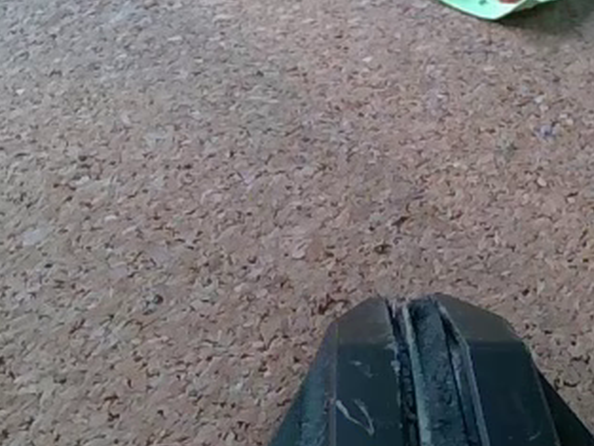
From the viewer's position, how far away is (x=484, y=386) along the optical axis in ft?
0.24

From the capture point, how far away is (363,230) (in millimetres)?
126

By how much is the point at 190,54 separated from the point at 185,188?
0.04m

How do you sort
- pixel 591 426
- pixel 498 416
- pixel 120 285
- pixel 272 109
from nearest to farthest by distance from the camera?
pixel 498 416 < pixel 591 426 < pixel 120 285 < pixel 272 109

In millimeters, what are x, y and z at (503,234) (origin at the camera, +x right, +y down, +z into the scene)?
(35, 2, 125)

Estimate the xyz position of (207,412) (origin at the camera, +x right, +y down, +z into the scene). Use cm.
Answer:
(-1.2, 2.6, 10.3)

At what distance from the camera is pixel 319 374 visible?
0.292ft

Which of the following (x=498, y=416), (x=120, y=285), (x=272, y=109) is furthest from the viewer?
(x=272, y=109)

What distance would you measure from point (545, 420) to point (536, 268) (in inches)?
2.13

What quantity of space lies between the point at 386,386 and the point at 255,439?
0.03 m

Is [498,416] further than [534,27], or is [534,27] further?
[534,27]

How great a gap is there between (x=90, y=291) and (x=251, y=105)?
53 mm

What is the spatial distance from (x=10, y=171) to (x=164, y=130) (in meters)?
0.03

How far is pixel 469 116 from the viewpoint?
0.15 meters

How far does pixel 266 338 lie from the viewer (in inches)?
4.38

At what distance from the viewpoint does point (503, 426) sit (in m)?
0.07

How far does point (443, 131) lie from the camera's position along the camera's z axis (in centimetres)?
14.4

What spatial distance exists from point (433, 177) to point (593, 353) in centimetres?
4.3

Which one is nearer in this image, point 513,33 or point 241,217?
point 241,217

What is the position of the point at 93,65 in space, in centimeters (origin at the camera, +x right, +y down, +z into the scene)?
(-4.3, -3.3, 16.3)

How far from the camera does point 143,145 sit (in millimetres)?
144

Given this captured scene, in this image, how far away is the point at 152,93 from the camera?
0.15 meters

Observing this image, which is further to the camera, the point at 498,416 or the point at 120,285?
the point at 120,285
